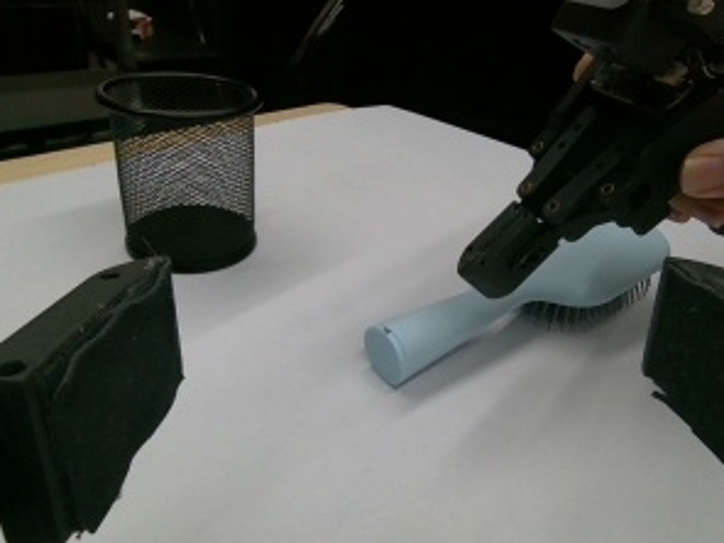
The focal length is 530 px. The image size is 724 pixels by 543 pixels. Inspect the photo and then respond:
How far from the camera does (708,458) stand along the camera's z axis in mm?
243

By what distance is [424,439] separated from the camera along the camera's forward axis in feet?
0.78

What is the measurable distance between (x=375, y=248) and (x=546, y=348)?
0.454 ft

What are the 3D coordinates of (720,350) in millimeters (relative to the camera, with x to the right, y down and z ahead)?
(54, 12, 78)

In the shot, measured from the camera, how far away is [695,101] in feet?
0.62

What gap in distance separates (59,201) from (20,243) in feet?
0.20

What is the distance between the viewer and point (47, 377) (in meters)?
0.06

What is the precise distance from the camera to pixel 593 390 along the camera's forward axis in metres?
0.28

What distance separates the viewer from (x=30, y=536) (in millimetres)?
66

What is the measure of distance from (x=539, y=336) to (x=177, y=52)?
201.5 centimetres

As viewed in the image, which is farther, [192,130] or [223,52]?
[223,52]

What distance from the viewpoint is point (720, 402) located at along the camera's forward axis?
78 millimetres

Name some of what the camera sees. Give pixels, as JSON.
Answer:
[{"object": "pale blue hairbrush", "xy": [527, 304]}]

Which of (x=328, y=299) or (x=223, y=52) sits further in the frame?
(x=223, y=52)

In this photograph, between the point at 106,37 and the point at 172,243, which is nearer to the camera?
the point at 172,243

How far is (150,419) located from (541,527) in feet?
0.58

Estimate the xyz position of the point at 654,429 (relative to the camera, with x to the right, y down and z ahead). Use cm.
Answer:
(14.5, 7.9, 25.7)

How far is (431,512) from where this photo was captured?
8.13 inches
